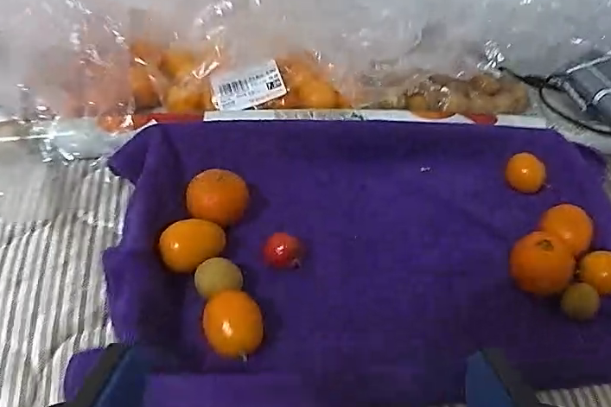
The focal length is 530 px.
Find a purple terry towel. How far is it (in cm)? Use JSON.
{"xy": [408, 219], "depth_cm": 36.6}
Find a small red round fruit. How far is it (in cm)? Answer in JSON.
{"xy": [283, 251], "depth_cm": 31.6}
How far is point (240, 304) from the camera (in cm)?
27.2
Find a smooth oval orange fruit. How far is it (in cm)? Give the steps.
Location: (187, 243)
Edge pixels: (163, 261), (216, 224)
Apparent size = sqrt((216 - 163)^2 + (261 - 224)^2) = 65 px
Real size ≈ 3.9 cm
Distance from the camera = focal length * real size / apparent size = 530 * 3.9 / 65 = 31.8 cm
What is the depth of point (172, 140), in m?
0.365
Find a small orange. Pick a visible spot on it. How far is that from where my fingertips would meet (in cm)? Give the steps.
Where the fingertips would meet: pixel (306, 350), depth ≈ 13.1 cm
Small orange: pixel (216, 196), depth ≈ 33.0 cm
Forward = object depth - fingertip depth = 33.0 - 13.1 = 19.9 cm
Right of the fingertips ≈ -5.7 cm
Down from the fingertips ≈ -4.4 cm
Total distance = sqrt(forward^2 + right^2 + down^2) = sqrt(19.9^2 + (-5.7)^2 + (-4.4)^2) = 21.2 cm
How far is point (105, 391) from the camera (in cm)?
9.1
